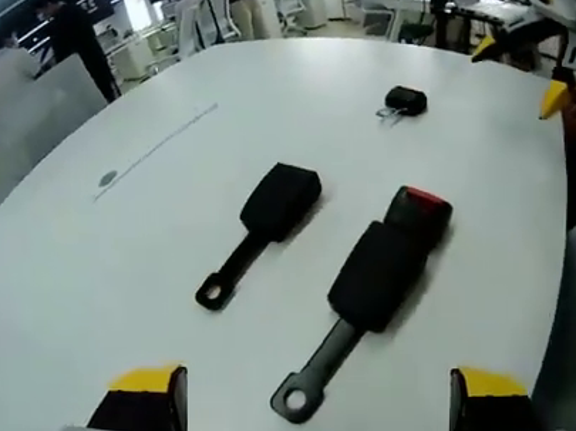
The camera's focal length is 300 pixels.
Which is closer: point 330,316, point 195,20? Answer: Point 330,316.
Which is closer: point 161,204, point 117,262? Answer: Point 117,262.
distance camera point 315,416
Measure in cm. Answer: 16.4 cm.
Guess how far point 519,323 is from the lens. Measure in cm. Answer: 16.5 cm.
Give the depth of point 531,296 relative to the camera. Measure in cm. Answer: 17.5 cm.
